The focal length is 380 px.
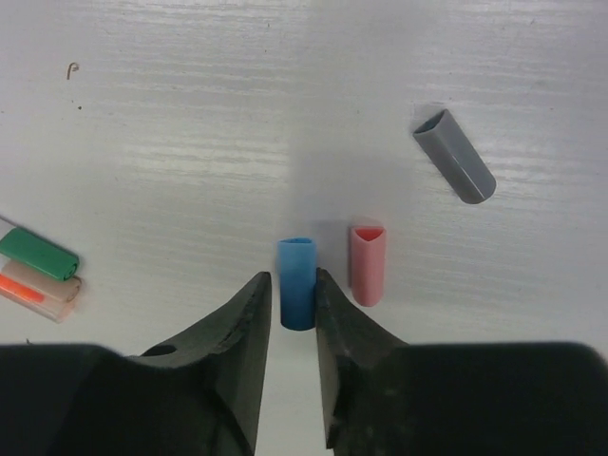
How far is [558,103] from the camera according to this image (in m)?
0.115

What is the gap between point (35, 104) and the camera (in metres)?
0.139

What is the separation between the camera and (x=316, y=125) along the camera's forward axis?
128 mm

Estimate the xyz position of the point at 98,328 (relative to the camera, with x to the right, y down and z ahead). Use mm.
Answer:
(-107, 50, 192)

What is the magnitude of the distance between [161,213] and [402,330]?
0.114 meters

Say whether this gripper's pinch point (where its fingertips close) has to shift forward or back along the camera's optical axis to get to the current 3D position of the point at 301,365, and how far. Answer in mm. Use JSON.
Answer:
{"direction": "forward", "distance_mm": 35}

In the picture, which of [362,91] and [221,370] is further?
[362,91]

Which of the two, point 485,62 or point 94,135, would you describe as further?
point 94,135

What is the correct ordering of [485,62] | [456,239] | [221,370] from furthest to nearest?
[456,239] > [485,62] > [221,370]

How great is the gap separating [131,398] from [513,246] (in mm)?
137

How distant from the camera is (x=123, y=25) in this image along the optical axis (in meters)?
0.121

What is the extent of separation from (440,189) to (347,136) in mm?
38

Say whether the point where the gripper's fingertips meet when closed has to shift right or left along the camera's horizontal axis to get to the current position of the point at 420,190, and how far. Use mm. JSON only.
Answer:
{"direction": "right", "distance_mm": 46}

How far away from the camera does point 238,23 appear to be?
116 mm

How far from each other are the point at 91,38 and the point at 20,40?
2.7cm

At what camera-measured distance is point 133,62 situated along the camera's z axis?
0.126 m

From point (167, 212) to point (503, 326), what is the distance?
14.8cm

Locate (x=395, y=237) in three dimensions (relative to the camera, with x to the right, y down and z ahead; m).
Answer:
(0.034, 0.002, 0.143)

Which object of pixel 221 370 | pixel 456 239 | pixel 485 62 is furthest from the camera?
pixel 456 239

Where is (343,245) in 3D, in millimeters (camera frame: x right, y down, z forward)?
(15, 6, 148)

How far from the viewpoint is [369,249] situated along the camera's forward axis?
0.140 meters

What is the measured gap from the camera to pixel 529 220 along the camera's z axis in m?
0.134

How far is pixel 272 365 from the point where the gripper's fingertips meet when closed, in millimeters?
62

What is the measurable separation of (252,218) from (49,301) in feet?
0.361

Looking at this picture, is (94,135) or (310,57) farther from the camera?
(94,135)

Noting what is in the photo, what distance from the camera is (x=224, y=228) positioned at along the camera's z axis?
0.501 ft

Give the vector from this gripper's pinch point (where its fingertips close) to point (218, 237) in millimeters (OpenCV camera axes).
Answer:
(-31, -17, 6)
